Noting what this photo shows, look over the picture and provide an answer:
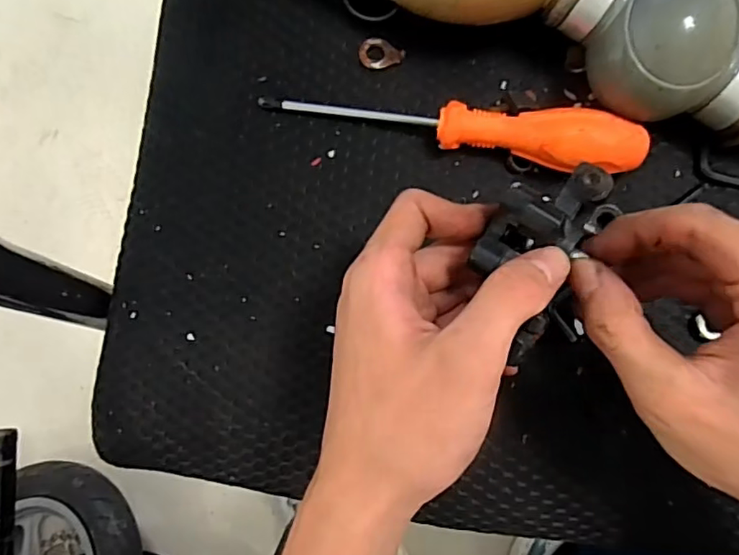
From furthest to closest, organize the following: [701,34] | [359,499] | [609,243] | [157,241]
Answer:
[157,241], [701,34], [609,243], [359,499]

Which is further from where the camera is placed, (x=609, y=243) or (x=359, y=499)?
(x=609, y=243)

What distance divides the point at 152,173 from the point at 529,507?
0.270 m

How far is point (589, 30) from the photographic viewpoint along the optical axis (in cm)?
28.5

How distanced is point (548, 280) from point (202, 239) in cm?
18.5

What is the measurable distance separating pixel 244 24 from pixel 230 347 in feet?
0.585

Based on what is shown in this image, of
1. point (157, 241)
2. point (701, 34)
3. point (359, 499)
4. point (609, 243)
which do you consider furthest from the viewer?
point (157, 241)

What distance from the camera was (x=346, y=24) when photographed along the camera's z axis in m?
0.317

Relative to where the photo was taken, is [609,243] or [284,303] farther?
[284,303]

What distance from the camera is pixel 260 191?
0.307 m

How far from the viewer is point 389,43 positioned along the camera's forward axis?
12.44 inches

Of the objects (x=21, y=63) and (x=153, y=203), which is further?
(x=21, y=63)

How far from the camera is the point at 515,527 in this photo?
300 millimetres

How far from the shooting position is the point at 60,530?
74.6cm

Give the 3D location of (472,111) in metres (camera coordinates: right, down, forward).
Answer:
(0.053, -0.086, 0.296)

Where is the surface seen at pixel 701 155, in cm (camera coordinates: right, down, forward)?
(17.9, -6.6, 30.7)

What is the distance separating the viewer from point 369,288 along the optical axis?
0.688 feet

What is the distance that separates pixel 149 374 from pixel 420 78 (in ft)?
0.723

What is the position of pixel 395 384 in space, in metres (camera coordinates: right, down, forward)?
(0.009, 0.036, 0.192)

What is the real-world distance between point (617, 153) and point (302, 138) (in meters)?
0.164

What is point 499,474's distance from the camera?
0.976 feet

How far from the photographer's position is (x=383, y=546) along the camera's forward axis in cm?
19.8

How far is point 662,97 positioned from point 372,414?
0.209 m
